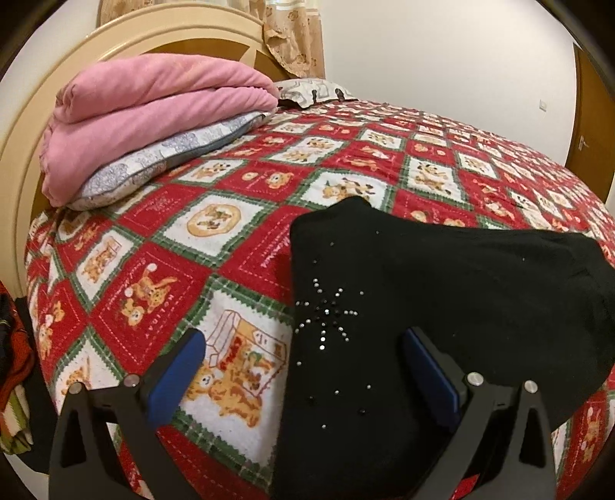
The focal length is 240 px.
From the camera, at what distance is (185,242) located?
18.4cm

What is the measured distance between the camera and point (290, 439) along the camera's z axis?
0.071 m

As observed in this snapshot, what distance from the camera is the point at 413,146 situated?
1.209 feet

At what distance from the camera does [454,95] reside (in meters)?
1.249

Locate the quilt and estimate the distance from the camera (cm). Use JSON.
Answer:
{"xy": [238, 180], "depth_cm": 26.1}

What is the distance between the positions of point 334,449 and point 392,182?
26.1cm

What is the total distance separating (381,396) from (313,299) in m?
0.053

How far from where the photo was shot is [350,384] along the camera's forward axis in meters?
0.082

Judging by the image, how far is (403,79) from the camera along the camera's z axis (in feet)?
4.388

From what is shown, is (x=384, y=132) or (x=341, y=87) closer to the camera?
(x=384, y=132)

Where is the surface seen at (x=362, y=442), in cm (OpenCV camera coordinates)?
(2.3, 6.8, 6.7)

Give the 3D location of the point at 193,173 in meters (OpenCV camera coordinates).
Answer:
(-0.156, -0.129, 0.299)

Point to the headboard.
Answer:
[23,153]

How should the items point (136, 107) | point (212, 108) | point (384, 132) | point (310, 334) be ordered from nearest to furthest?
point (310, 334)
point (136, 107)
point (212, 108)
point (384, 132)

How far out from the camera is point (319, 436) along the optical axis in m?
0.070

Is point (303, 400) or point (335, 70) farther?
point (335, 70)

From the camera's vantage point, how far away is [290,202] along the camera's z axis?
0.216 m

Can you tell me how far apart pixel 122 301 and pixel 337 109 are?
2.734ft

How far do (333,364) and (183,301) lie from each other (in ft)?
0.354
